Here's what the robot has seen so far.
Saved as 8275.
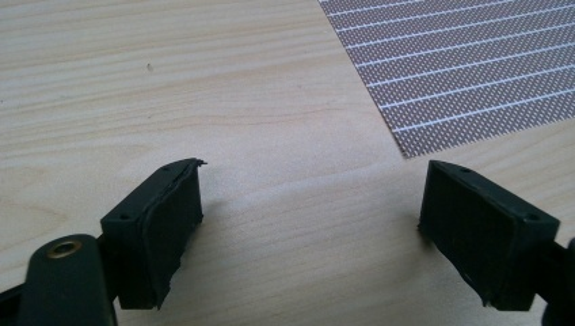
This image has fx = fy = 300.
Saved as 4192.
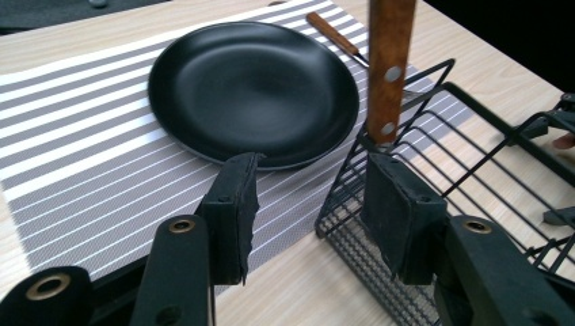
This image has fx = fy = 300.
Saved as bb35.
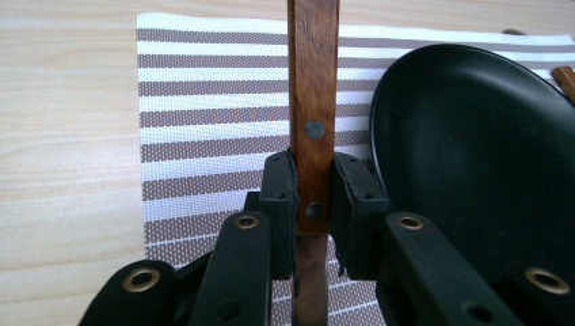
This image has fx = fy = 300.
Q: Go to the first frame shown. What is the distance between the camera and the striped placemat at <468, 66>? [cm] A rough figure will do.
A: 14
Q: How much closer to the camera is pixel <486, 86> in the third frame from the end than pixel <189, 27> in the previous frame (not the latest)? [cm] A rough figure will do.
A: 24
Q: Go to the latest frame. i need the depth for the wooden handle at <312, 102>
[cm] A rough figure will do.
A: 9
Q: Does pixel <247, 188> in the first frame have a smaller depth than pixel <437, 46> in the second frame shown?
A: Yep
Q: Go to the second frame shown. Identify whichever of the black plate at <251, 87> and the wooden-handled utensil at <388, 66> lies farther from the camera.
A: black plate
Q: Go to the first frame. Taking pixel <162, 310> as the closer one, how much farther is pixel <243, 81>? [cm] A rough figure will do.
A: 4
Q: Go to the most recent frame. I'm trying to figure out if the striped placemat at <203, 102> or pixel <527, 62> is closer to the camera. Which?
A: striped placemat at <203, 102>
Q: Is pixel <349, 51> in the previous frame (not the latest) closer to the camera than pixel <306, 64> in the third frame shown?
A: Nope
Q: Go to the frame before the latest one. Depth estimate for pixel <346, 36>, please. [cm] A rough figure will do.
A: 41
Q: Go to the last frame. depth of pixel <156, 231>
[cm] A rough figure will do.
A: 15
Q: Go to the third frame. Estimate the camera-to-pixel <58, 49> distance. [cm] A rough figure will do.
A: 18
